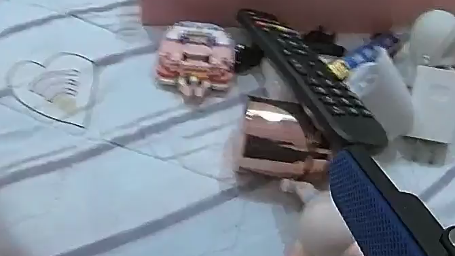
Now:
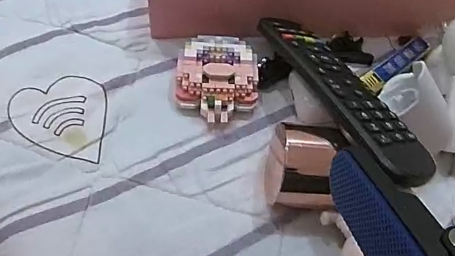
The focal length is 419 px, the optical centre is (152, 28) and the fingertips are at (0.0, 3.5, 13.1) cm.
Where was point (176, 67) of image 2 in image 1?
[160, 48]
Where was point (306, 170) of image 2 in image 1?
[266, 137]
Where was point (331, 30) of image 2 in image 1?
[307, 25]
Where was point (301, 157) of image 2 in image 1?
[262, 126]
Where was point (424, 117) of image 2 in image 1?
[385, 100]
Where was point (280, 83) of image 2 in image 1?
[254, 67]
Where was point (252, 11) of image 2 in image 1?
[233, 2]
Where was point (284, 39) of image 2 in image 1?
[257, 26]
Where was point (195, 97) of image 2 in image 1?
[175, 74]
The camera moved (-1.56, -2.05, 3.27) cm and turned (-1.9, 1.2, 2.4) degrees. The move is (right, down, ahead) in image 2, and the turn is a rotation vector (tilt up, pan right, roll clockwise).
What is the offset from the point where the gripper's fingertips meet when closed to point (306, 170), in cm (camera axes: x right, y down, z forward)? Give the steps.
In image 1: (266, 137)
Lens distortion: too large to triangulate
Depth ~ 18.9 cm
Right of the camera ~ 7.6 cm
Down from the camera ~ 7.0 cm
Offset = (right, down, depth) - fingertips = (7.6, 7.0, 18.9) - (0.0, 3.5, 13.1) = (7.6, 3.5, 5.8) cm
Between the fingers? no
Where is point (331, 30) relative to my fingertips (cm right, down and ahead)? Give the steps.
In image 1: (307, 25)
Lens distortion: too large to triangulate
Depth ~ 29.1 cm
Right of the camera ~ 13.2 cm
Down from the camera ~ 0.2 cm
Offset = (right, down, depth) - fingertips = (13.2, 0.2, 29.1) - (0.0, 3.5, 13.1) = (13.2, -3.3, 16.0) cm
Between the fingers? no
